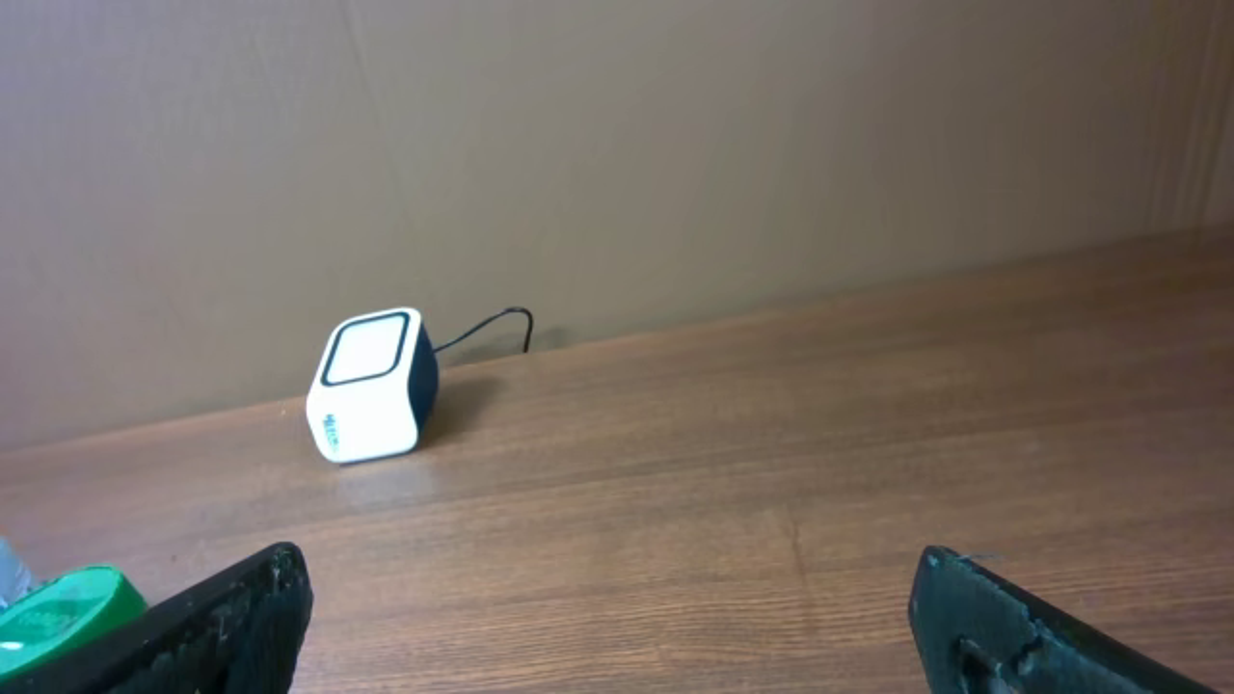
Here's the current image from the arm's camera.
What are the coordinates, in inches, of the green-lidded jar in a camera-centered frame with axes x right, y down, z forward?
(-9.7, 4.8, 11.4)
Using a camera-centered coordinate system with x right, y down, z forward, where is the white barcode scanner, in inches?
(-7.5, 1.3, 19.9)
